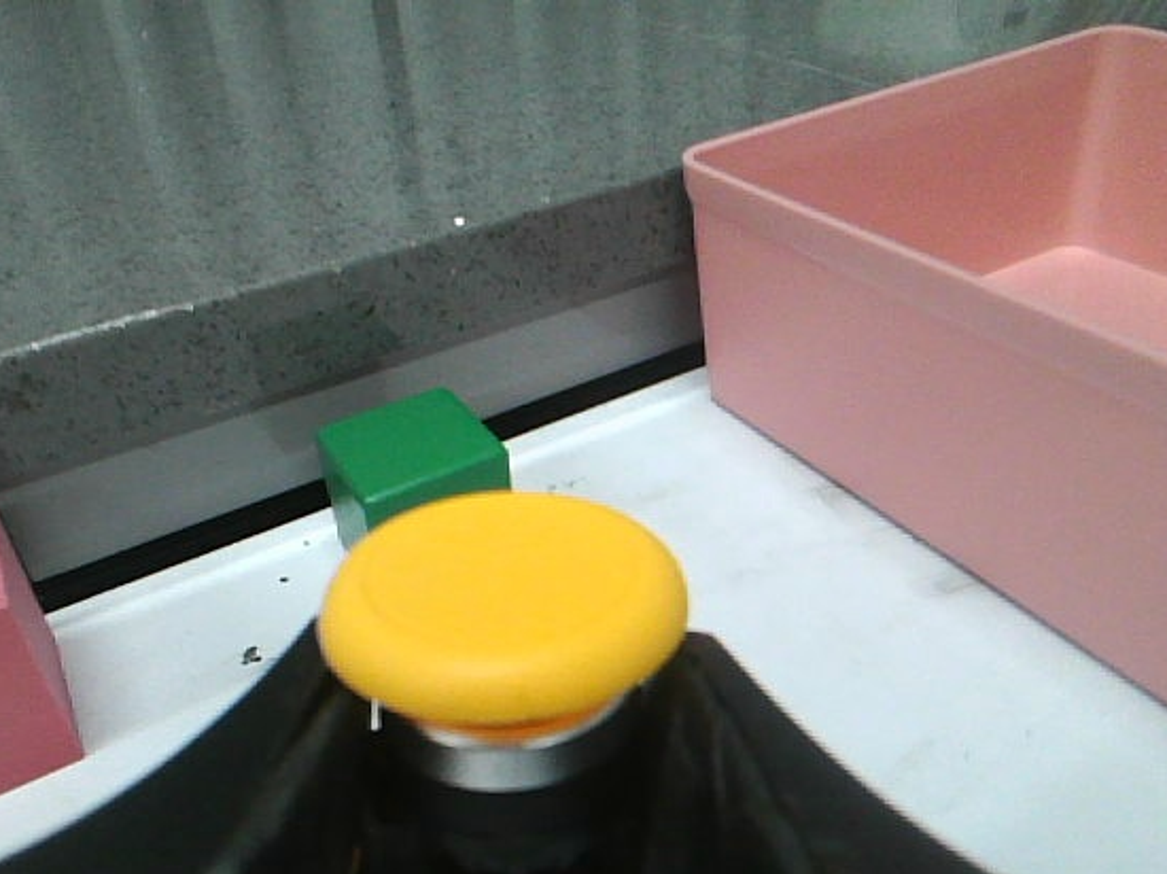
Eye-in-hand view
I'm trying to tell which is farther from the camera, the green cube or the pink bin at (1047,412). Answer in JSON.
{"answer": "green cube"}

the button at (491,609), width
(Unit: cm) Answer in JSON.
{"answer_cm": 3.6}

